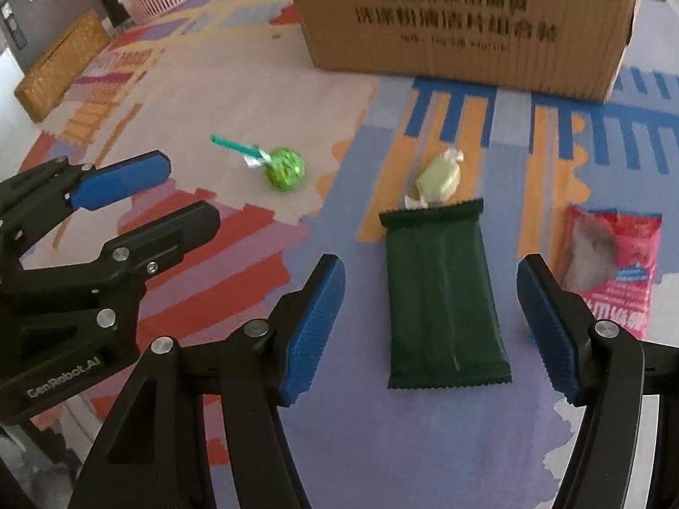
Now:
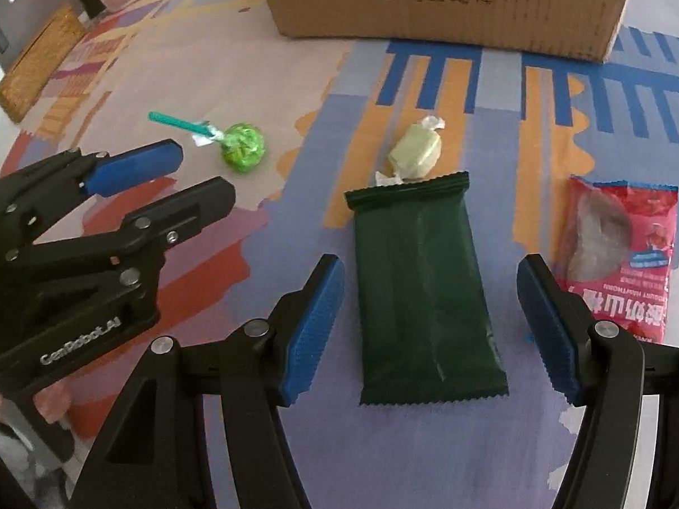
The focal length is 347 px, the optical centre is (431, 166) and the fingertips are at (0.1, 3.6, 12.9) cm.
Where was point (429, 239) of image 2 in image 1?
[449, 255]
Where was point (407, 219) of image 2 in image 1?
[431, 237]
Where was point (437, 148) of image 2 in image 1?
[457, 177]
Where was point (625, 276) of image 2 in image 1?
[611, 287]
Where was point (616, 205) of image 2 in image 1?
[607, 229]
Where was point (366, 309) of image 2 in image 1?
[396, 310]
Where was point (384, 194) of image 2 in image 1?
[412, 215]
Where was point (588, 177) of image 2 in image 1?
[584, 204]
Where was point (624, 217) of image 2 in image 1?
[613, 239]
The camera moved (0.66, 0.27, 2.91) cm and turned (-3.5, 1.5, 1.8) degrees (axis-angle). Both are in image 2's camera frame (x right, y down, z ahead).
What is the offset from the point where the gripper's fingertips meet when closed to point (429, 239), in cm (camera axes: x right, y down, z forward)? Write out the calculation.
Same point in image 1: (449, 255)
Lens distortion: too large to triangulate
Depth by eye ≈ 13.2 cm
Right of the camera = (x − centre x) × depth ÷ focal length = (429 − 431) × 13.2 ÷ 347 = -0.1 cm
Down from the camera = (y − centre y) × depth ÷ focal length = (239 − 166) × 13.2 ÷ 347 = 2.8 cm
Offset = (right, down, depth) − fingertips = (-0.1, 2.8, 13.2) − (0.1, 3.6, 12.9) = (-0.2, -0.8, 0.3) cm
Between the fingers? yes
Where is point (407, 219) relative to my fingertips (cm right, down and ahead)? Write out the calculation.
Same point in image 1: (431, 237)
Lens distortion: small
With the camera's turn undone = (431, 237) rotated by (3.5, -1.5, -1.8) degrees = (424, 215)
Disparity in x = 424 − 407 = 17 px
Pixels from centre = 424 − 431 = -7 px
Depth = (focal length × move right − pixels from centre × move ahead) ÷ disparity = (347 × 0.66 − (-7) × 2.91) ÷ 17 = (229.02 − (-20.37)) ÷ 17 = 249.39 ÷ 17 = 14.7 cm
Right of the camera = (x − centre x) × depth ÷ focal length = (407 − 431) × 14.7 ÷ 347 = -1.0 cm
Down from the camera = (y − centre y) × depth ÷ focal length = (219 − 166) × 14.7 ÷ 347 = 2.2 cm
Offset = (right, down, depth) − fingertips = (-1.0, 2.2, 14.7) − (0.1, 3.6, 12.9) = (-1.1, -1.4, 1.8) cm
Between the fingers? no
